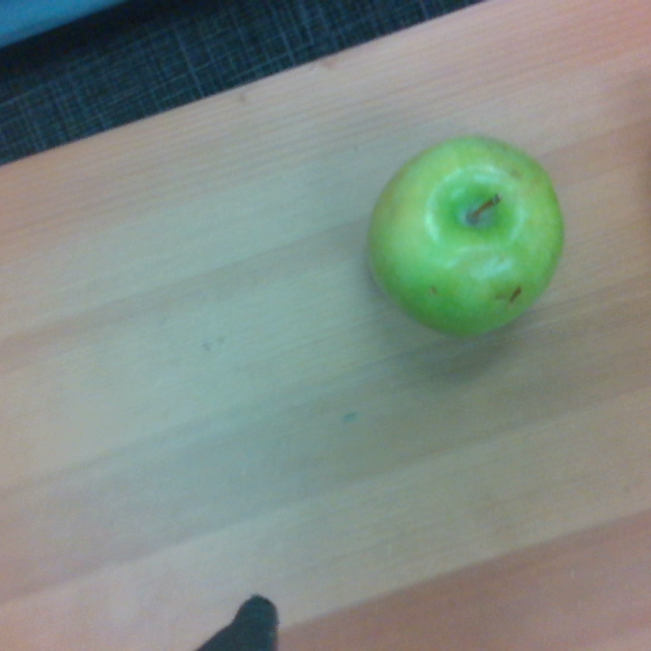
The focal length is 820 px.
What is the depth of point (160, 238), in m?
0.337
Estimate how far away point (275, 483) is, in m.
0.331
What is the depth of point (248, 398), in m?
0.333
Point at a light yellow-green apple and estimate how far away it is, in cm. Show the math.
Pixel: (467, 235)
Opposite edges: (400, 170), (536, 297)
Span in the image = sqrt((536 - 400)^2 + (297 - 170)^2) = 186 px
True span ≈ 6.5 cm
Depth = focal length * true span / span in the image = 820 * 6.5 / 186 = 28.7 cm
